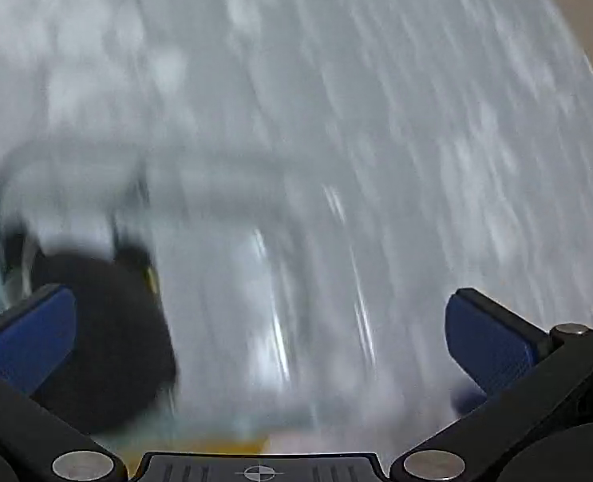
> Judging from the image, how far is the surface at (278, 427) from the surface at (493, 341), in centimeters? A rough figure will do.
around 22 centimeters
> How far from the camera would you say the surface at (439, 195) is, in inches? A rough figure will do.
around 19 inches
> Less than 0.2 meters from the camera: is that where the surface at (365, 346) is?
no
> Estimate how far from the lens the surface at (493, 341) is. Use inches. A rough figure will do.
around 5 inches
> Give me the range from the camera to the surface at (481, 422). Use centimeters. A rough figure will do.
around 8 centimeters
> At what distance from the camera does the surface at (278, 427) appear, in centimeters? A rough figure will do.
around 32 centimeters
